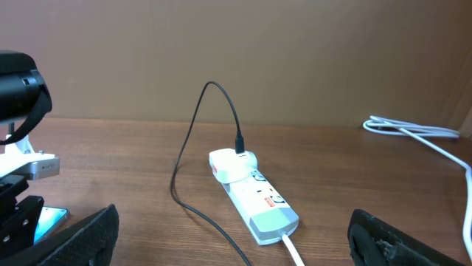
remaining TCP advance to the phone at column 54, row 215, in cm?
17.5

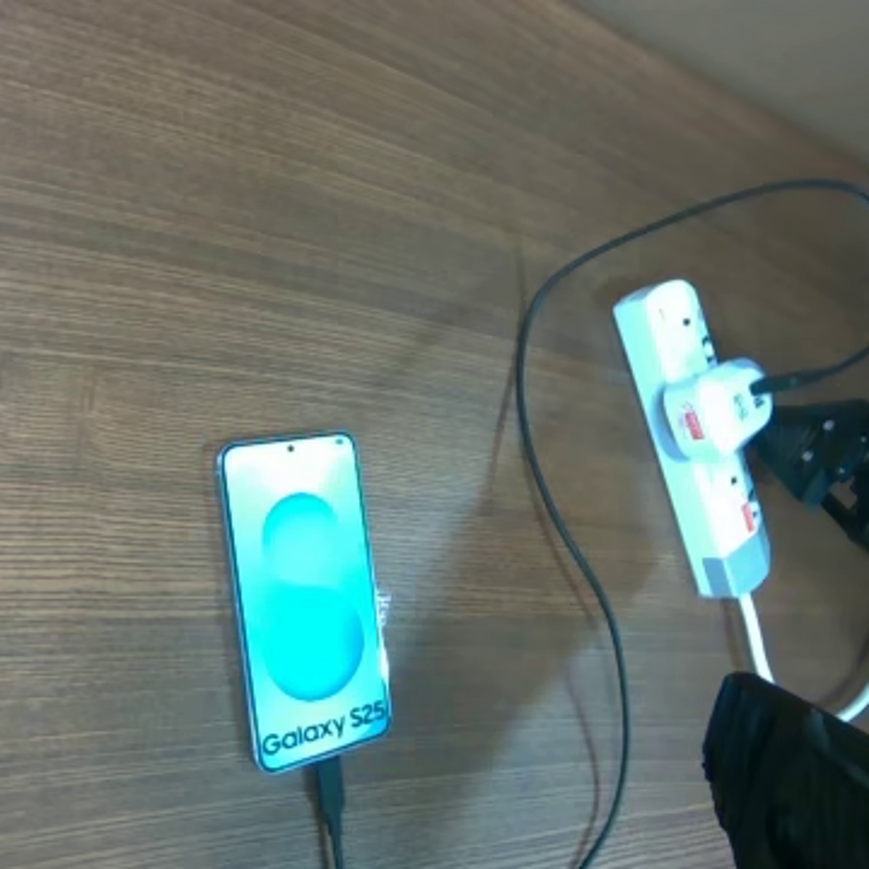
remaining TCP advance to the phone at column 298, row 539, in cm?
23.2

